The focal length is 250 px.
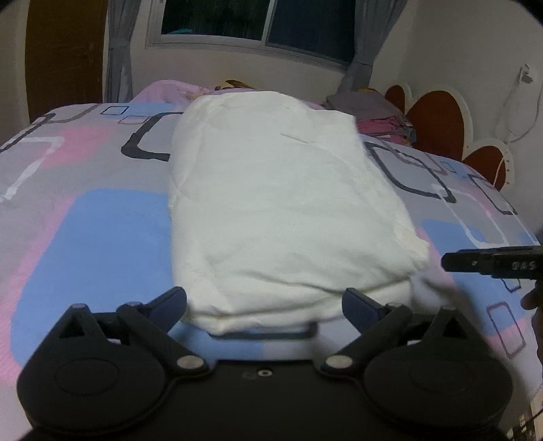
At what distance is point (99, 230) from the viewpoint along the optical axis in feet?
0.806

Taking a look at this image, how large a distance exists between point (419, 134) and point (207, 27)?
1.777 meters

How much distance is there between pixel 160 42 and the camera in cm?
137.0

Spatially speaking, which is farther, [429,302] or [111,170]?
[111,170]

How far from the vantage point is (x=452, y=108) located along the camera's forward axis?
46.69 inches

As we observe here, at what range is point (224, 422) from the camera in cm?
4.5

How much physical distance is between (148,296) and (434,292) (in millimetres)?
344

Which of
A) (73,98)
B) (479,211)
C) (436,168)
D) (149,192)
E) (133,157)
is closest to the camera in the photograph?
(149,192)

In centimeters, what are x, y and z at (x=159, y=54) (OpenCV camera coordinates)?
(-82.1, -133.0, 141.9)

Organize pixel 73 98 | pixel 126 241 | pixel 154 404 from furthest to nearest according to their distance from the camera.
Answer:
pixel 73 98
pixel 126 241
pixel 154 404

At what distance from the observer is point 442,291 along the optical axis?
28.3 cm

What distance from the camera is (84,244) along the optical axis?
22.6cm

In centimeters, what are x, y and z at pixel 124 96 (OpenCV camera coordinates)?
(-108.2, -101.2, 145.6)

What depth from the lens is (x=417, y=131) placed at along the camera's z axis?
1516 millimetres

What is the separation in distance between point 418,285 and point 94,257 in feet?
1.276

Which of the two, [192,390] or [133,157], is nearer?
[192,390]

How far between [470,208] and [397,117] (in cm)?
116.1

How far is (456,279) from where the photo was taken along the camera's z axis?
309 millimetres

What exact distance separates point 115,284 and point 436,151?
183.3 centimetres

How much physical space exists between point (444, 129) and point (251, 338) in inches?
70.37

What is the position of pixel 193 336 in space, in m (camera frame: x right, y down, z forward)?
(-0.062, 0.086, 0.187)

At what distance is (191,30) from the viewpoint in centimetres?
138.4

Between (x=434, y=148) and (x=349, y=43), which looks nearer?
(x=434, y=148)
